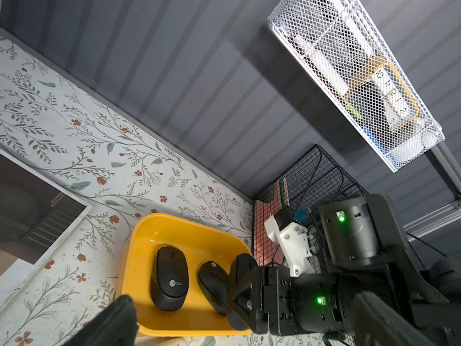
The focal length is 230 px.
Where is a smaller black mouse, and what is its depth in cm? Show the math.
Location: (169, 277)
Edge pixels: (151, 276), (188, 281)
Apparent size = sqrt((188 - 151)^2 + (281 - 276)^2) = 37 px
Physical size: about 5.8 cm
Depth = focal length * physical size / apparent size = 230 * 5.8 / 37 = 36.1 cm
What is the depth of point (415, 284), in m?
0.177
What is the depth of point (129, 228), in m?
0.395
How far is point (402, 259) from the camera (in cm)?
18.9
